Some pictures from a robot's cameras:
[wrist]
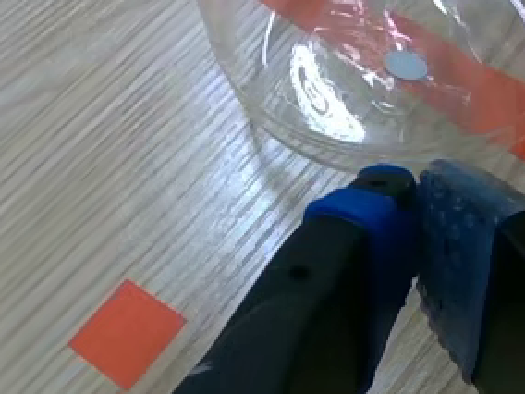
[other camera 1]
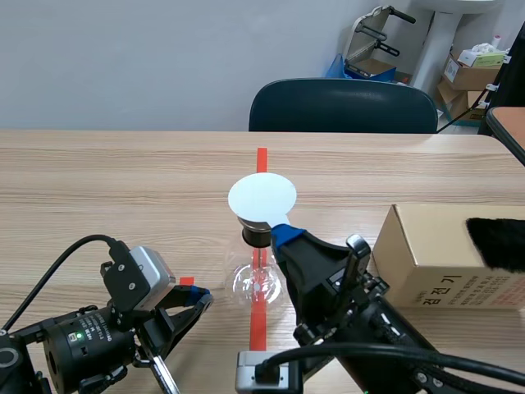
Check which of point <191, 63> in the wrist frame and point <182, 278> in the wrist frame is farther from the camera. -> Point <191, 63> in the wrist frame
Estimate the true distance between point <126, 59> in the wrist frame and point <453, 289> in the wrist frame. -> 13.5 cm
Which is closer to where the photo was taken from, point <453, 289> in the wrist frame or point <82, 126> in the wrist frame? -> Point <453, 289> in the wrist frame
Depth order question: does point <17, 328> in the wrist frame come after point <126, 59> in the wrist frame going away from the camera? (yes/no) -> No
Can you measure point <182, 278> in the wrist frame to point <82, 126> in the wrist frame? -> 5.6 cm
